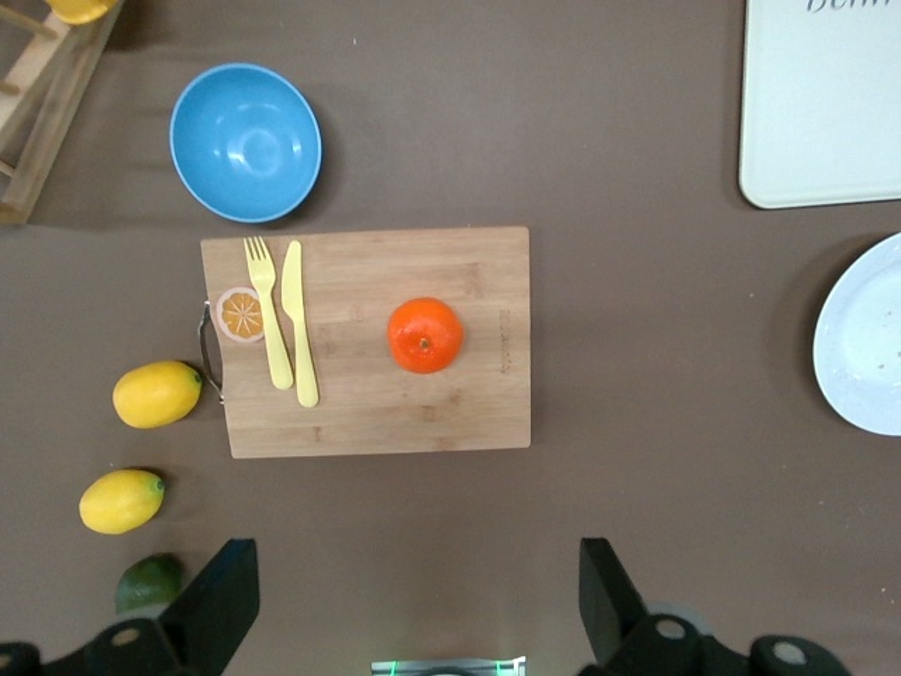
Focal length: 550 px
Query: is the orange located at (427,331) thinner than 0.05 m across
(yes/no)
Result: no
